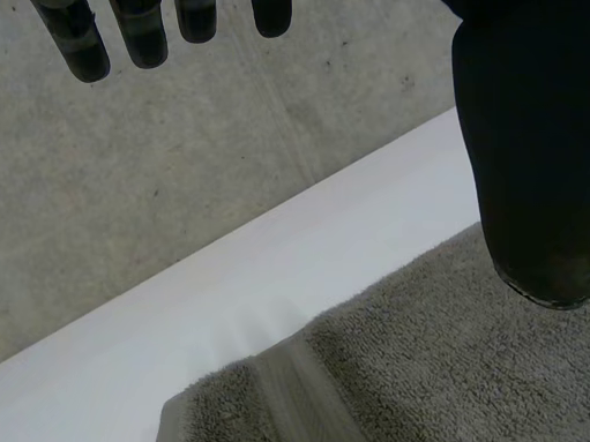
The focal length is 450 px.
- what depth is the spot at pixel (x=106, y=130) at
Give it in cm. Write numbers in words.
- fifty-eight centimetres
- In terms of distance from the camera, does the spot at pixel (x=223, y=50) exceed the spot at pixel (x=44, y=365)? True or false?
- true
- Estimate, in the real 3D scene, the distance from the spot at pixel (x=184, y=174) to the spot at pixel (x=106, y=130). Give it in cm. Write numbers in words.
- eleven centimetres
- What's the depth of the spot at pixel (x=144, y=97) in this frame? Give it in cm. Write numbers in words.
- fifty-nine centimetres
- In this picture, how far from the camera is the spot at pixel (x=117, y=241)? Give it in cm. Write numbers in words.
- sixty-one centimetres
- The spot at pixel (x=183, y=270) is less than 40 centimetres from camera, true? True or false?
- false
